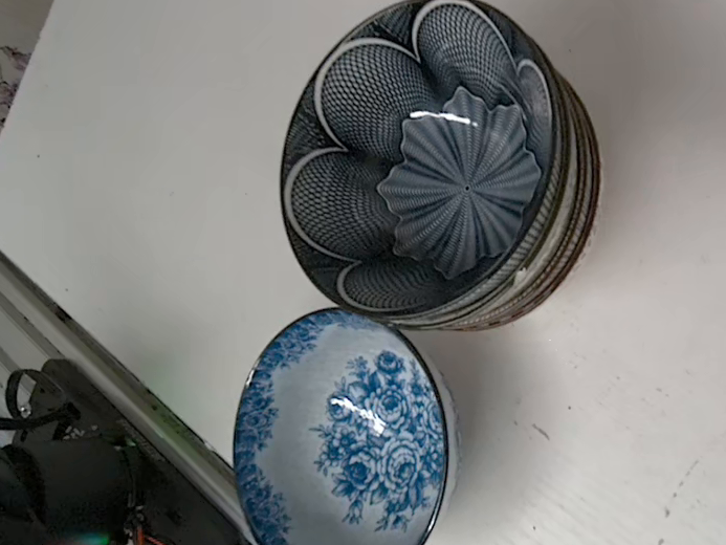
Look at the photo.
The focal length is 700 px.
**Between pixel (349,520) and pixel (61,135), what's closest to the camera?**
pixel (349,520)

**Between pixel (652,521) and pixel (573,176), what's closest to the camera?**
pixel (573,176)

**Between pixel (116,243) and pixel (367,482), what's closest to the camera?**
pixel (367,482)

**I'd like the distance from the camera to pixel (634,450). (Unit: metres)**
roughly 0.293 meters

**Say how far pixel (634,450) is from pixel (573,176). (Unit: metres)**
roughly 0.128 meters

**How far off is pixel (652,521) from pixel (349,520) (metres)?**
roughly 0.146 meters

